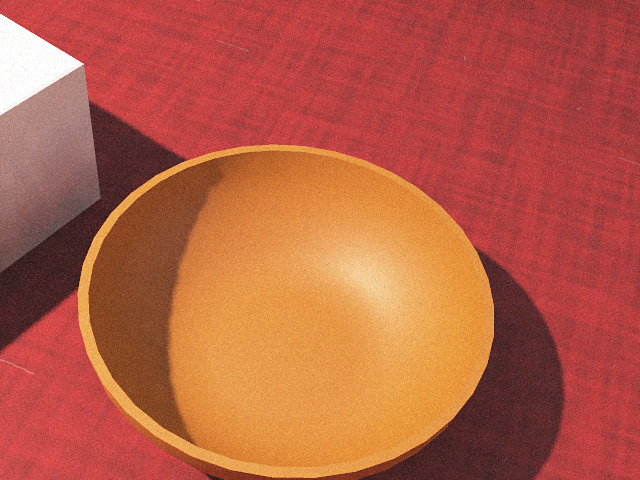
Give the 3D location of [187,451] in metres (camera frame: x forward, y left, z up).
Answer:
(0.227, 0.034, -0.055)

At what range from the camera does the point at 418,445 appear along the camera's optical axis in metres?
0.236

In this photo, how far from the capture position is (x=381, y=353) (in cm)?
29.7

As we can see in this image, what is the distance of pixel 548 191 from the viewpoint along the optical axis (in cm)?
36.3

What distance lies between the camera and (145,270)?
0.959 ft

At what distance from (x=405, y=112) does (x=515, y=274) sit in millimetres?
96

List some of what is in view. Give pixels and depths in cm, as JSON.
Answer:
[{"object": "bowl", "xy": [285, 314], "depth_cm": 30.4}]

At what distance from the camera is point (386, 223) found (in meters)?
0.310

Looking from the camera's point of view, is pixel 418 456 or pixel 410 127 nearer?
pixel 418 456

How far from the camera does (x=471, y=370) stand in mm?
256

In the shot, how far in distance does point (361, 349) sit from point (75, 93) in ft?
0.420

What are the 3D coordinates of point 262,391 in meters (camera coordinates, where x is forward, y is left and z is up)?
(0.283, 0.018, -0.049)

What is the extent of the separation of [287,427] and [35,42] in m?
0.151

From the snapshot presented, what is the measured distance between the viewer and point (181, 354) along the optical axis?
28.9 centimetres

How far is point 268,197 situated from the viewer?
12.38 inches

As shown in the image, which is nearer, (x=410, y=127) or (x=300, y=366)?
(x=300, y=366)

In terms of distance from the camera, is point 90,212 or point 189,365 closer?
point 189,365

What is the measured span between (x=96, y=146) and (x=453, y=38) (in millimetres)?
182
